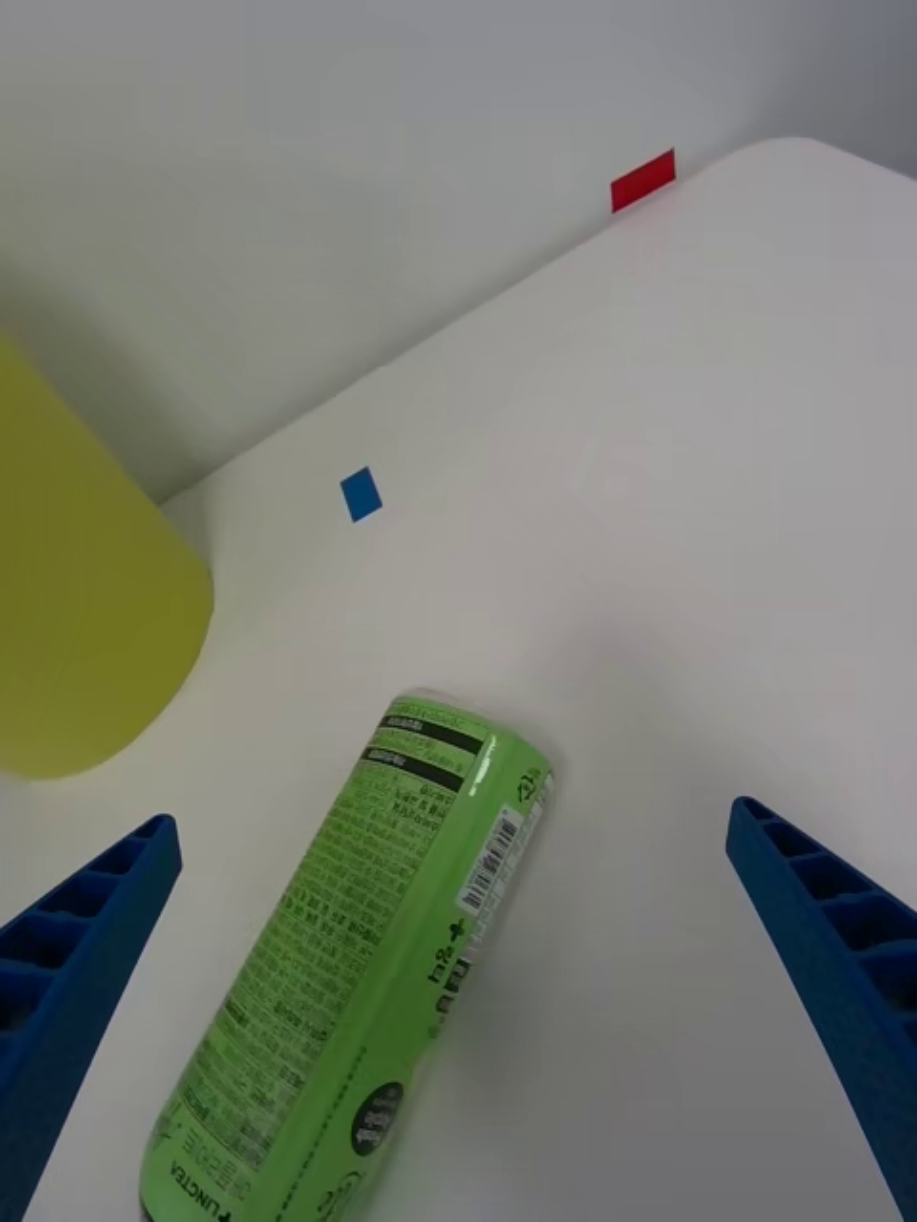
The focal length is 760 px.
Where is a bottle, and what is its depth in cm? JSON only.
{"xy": [352, 972], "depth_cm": 21.1}
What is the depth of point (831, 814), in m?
0.239
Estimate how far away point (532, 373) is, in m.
0.423
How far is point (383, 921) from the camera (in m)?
0.216
